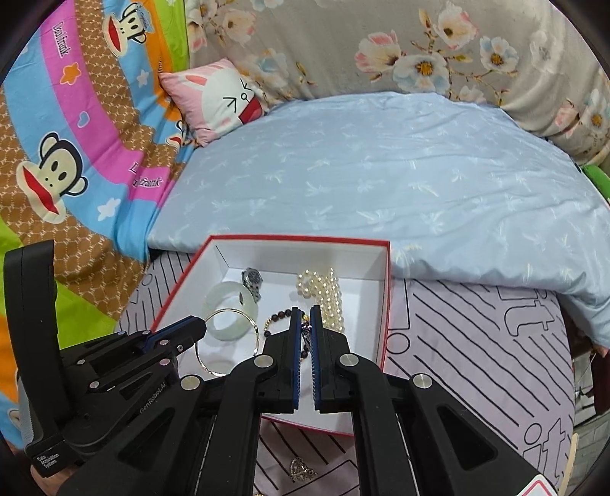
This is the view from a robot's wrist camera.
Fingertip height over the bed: 11.5 cm
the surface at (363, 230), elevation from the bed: 3.1 cm
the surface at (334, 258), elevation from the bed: 3.3 cm
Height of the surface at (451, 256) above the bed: 3.0 cm
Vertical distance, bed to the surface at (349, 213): 3.2 cm
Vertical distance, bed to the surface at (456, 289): 0.0 cm
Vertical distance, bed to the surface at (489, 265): 2.7 cm
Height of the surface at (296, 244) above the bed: 5.1 cm
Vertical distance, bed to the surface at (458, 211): 3.2 cm
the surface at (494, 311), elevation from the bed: 0.0 cm
